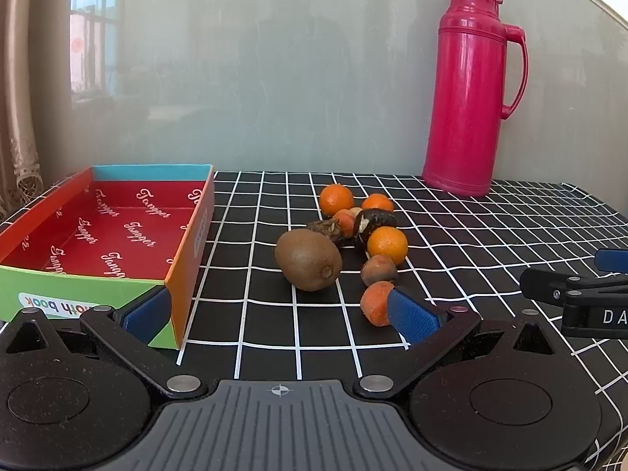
I'm curious how wide the brown kiwi at pixel <308, 258> is. Round it. Say it as you would aloud.
Answer: five centimetres
At what distance from the camera does the dull orange fruit at pixel <374, 198> appear? Round it. Say it as you would aloud.
Answer: thirty-eight centimetres
Which one is farther, camera-wise: the brown kiwi at pixel <308, 258> or the tall pink thermos jug?
Answer: the tall pink thermos jug
